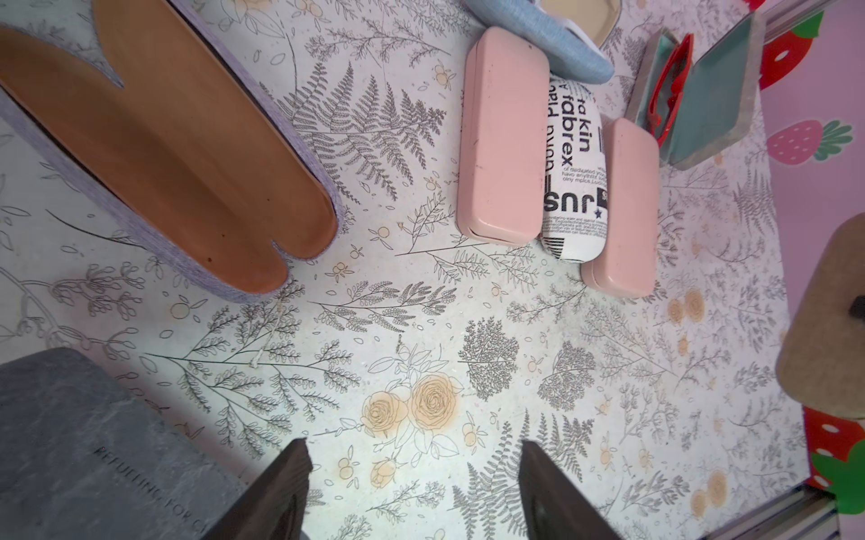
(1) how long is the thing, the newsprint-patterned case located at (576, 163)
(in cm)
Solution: 15.6
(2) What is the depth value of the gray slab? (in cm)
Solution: 11.6
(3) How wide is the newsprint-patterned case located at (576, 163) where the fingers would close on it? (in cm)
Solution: 5.5
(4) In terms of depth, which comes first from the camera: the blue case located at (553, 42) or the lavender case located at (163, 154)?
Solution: lavender case
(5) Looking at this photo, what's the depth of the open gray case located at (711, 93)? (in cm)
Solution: 33.8
